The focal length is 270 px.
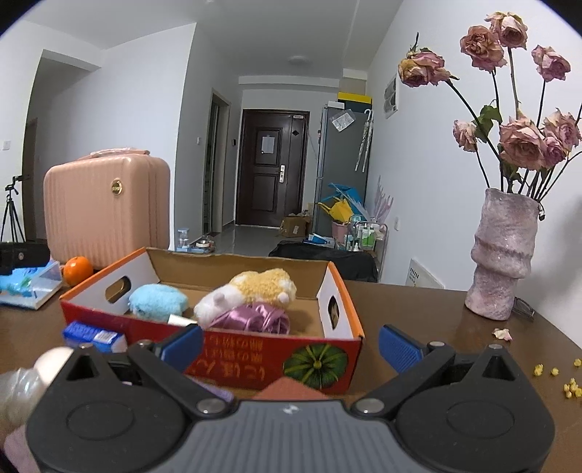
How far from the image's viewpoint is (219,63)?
286.0cm

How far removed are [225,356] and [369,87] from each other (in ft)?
11.630

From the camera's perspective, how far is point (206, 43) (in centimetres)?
230.1

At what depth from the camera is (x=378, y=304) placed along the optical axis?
459 mm

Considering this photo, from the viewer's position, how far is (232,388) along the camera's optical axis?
243mm

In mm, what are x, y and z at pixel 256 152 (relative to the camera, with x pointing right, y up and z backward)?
(-622, 1916, -4449)

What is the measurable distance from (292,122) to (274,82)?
31.18 inches

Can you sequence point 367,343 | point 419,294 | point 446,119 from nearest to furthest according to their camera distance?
point 367,343, point 419,294, point 446,119

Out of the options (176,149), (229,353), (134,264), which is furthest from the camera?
(176,149)

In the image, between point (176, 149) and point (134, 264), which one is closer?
point (134, 264)

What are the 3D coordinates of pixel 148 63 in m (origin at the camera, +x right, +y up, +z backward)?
(-1.596, 2.210, -2.081)

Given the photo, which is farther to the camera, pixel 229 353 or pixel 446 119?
pixel 446 119

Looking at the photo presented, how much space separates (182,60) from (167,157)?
1112mm

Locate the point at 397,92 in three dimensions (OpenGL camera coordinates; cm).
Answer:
(80.8, 129.9, -166.4)

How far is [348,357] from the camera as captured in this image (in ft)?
0.759

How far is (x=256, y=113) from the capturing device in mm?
4221

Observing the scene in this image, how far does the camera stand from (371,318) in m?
0.411

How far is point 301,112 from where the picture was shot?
4.176m

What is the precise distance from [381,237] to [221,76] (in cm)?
315.8

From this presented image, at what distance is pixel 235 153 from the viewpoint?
4336 millimetres

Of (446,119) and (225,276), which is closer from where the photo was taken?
(225,276)

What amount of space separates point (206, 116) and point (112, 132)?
120.6 centimetres

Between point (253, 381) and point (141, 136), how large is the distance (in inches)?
118.56
